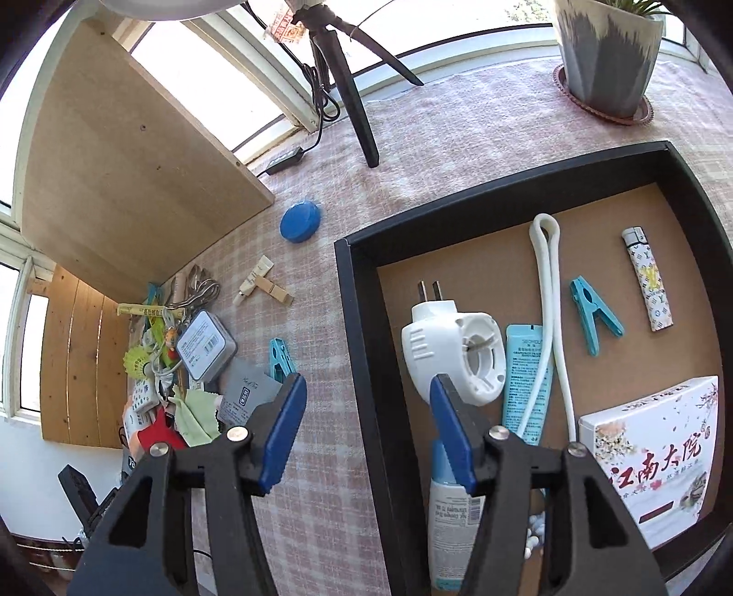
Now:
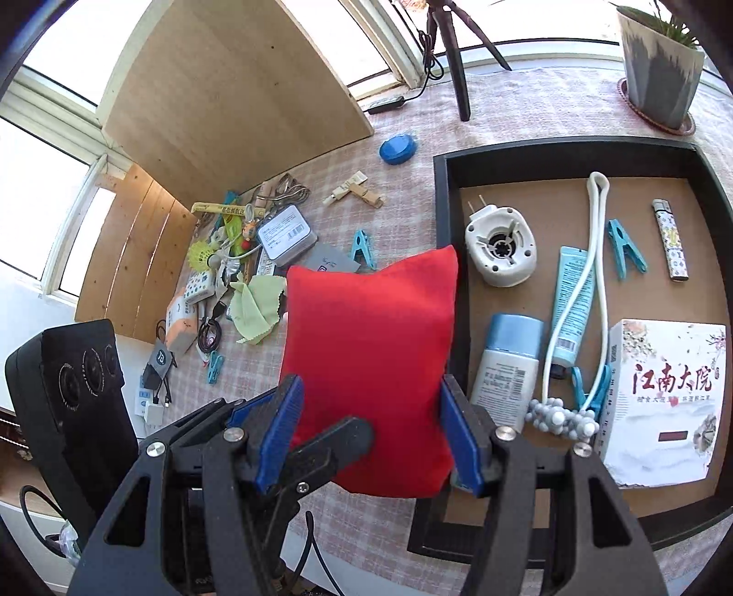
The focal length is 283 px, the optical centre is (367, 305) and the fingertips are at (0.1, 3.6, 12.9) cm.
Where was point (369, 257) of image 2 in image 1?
[289, 371]
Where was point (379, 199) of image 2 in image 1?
[288, 295]
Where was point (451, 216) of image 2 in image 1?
[363, 324]
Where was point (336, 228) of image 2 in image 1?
[252, 332]
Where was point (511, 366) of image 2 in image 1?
[463, 498]
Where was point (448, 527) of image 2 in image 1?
out of view
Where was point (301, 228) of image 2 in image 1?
[216, 340]
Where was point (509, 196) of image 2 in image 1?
[436, 270]
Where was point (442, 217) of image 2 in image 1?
[353, 328]
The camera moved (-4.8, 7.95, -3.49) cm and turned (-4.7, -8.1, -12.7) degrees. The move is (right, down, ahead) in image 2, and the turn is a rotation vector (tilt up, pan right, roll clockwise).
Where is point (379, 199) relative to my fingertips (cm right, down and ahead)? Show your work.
Match in image 1: (288, 295)
Lens distortion: too large to triangulate
Depth ≈ 31.7 cm
Right of the camera ≈ 1.4 cm
Down from the camera ≈ -12.5 cm
Offset = (right, down, depth) - fingertips = (1.4, -12.5, 31.7) - (0.1, 3.6, 12.9) = (1.3, -16.1, 18.8) cm
Between the fingers? no
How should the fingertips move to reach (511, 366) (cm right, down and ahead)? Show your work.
Match in image 1: (463, 498)
Lens distortion: too large to triangulate
Depth ≈ 17.7 cm
Right of the camera ≈ 10.1 cm
Down from the camera ≈ 4.3 cm
Offset = (right, down, depth) - fingertips = (10.1, 4.3, 17.7) - (0.1, 3.6, 12.9) = (10.0, 0.7, 4.8) cm
Between the fingers? no
